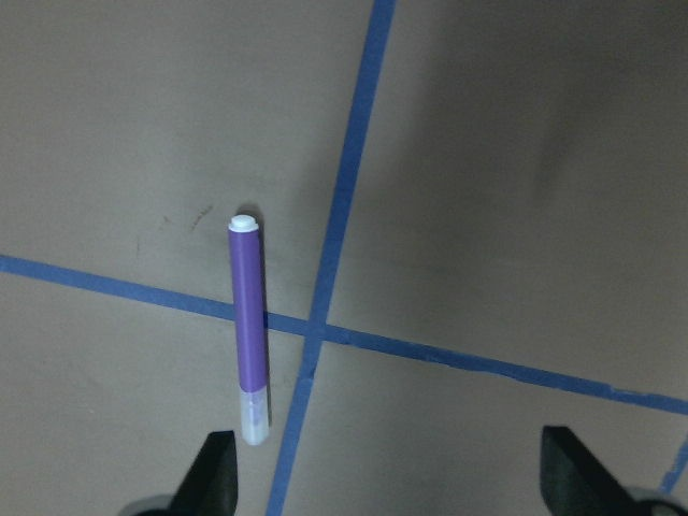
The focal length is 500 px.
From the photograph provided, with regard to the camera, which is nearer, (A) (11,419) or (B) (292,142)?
(B) (292,142)

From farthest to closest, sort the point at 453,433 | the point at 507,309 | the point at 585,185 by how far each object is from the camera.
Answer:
the point at 453,433 > the point at 507,309 > the point at 585,185

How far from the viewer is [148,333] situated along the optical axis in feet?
0.873

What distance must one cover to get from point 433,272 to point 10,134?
212 millimetres

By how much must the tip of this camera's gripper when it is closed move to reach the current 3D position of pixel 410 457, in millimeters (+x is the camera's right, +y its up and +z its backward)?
(25, -60, -137)

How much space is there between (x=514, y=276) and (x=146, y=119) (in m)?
0.195

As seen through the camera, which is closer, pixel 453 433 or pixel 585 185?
pixel 585 185

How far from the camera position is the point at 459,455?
0.297 meters

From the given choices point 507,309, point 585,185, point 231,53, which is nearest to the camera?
point 231,53

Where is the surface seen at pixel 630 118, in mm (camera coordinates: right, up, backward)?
(132, 66, -231)

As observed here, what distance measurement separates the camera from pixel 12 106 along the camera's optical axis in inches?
8.88

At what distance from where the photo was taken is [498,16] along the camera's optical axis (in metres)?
0.216

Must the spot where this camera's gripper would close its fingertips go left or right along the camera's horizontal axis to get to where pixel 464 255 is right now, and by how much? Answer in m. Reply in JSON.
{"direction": "right", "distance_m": 0.048}

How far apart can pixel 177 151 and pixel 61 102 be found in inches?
2.15

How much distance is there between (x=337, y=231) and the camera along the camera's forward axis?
24.8cm

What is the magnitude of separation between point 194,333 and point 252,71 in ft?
0.450

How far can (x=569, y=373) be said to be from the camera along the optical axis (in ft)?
0.915

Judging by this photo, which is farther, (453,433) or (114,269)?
(453,433)

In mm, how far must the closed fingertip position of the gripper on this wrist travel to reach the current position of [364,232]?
114

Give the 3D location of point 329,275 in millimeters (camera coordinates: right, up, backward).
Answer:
(-9, -8, -256)

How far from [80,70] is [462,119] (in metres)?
0.174

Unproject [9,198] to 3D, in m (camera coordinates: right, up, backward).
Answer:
(-0.163, 0.030, -0.240)

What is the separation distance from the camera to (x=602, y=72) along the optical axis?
0.224m

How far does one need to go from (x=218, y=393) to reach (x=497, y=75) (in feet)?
0.715

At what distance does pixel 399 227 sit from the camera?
24.8cm

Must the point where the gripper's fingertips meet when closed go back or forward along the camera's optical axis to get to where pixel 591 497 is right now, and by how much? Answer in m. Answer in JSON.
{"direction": "back", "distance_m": 0.045}

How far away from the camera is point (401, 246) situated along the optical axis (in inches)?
9.90
